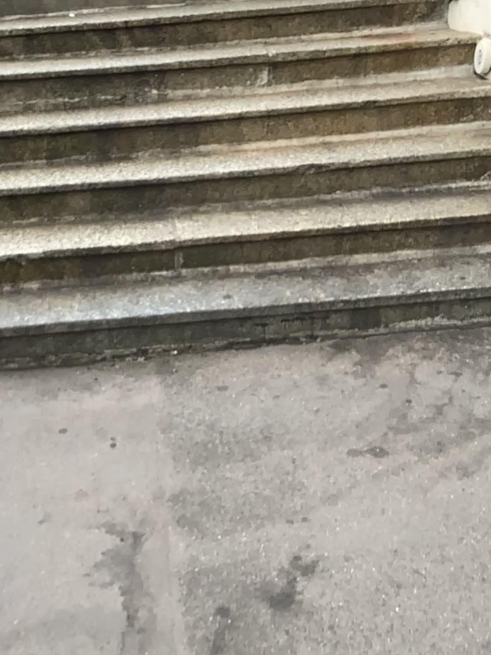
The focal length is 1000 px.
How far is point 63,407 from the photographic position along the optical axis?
3277mm

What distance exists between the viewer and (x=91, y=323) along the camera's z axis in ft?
12.3

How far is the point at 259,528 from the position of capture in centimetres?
259

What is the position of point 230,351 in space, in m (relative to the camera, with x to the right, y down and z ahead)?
(-0.05, 0.09, 3.63)

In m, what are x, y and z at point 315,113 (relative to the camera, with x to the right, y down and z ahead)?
(0.30, -0.94, 4.43)

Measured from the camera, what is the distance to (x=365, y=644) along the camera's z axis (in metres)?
2.17

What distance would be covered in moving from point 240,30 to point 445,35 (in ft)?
3.16

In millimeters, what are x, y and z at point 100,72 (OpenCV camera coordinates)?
(-679, -1198, 4644)

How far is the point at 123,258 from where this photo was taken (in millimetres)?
3931

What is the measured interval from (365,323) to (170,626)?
69.8 inches

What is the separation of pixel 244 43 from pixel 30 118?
3.55ft

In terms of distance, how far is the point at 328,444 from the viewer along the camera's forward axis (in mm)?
2979

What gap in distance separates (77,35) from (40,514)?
291 cm

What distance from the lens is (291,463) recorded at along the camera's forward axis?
289 centimetres

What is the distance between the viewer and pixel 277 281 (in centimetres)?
379

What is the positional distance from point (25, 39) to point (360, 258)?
2.13m

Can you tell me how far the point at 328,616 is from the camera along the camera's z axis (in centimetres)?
225
